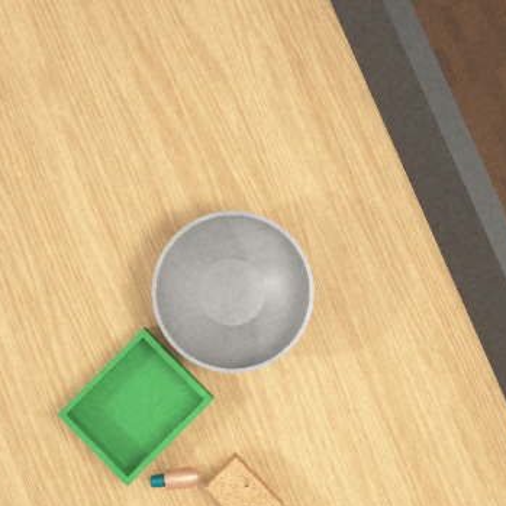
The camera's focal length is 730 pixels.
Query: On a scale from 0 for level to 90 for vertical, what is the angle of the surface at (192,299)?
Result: 31 degrees
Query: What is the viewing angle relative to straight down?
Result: 4 degrees
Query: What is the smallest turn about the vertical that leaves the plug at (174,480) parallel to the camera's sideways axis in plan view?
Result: 6 degrees
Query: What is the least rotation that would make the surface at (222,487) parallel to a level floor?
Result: 0 degrees
